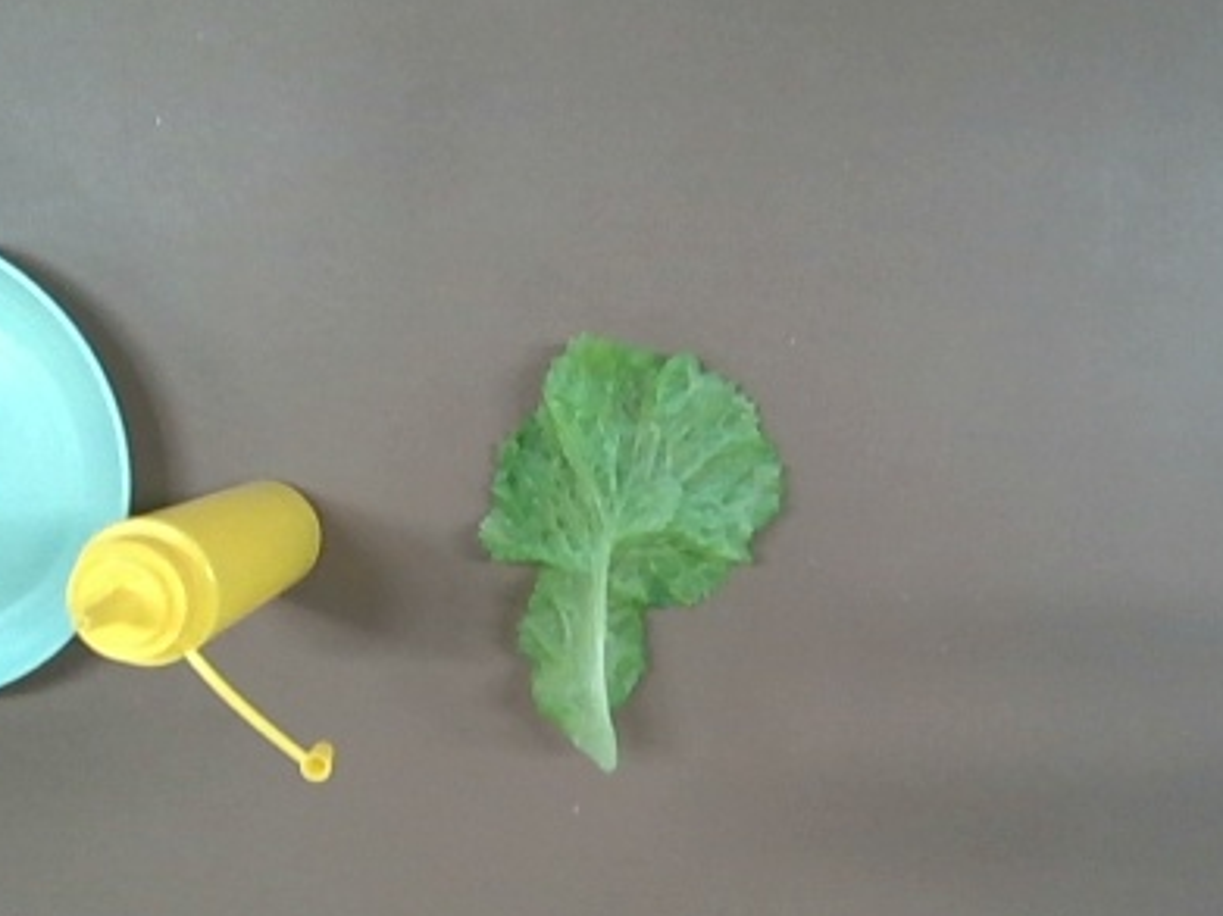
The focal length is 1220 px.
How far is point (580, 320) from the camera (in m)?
0.498
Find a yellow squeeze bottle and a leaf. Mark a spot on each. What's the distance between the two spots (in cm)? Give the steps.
Yellow squeeze bottle: pixel (189, 567), depth ≈ 37.8 cm
Leaf: pixel (642, 479), depth ≈ 49.2 cm
Difference across the image ≈ 14.9 cm
Depth difference = 49.2 − 37.8 = 11.4 cm
Distance = √(difference across the image² + depth difference²) = √(14.9² + 11.4²) = 18.8 cm
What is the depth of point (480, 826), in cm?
54.2
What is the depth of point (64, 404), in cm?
49.9
